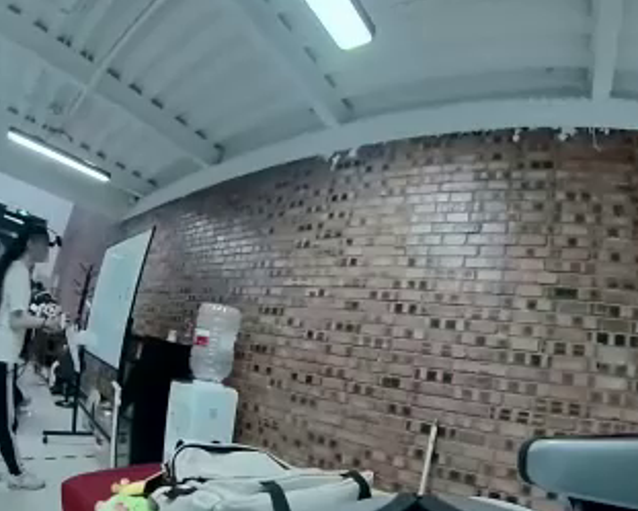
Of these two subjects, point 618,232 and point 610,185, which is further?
point 610,185

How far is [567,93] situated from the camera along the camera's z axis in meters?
1.49

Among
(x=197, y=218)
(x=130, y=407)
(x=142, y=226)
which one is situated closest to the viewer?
(x=130, y=407)

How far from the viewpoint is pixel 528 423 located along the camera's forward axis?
2.967 feet

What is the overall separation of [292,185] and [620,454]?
2.35 meters

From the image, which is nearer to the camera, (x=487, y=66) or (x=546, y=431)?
(x=546, y=431)

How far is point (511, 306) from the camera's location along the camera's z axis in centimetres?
114.0

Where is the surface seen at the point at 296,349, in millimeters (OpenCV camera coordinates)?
(-142, 524, 1740)

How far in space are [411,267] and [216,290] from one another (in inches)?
60.54

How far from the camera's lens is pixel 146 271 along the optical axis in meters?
3.38

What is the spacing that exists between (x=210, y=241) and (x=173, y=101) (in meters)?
1.30

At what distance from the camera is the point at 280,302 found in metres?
1.95

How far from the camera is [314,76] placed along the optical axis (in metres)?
2.10

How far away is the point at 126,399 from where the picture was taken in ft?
6.41

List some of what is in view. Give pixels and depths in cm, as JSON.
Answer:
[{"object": "backpack", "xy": [249, 497], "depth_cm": 36.5}]

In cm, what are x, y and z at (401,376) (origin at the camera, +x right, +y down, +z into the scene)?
(36.4, 55.0, 131.4)

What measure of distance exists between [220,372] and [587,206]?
83.29 inches

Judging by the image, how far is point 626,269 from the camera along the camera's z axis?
0.90 m
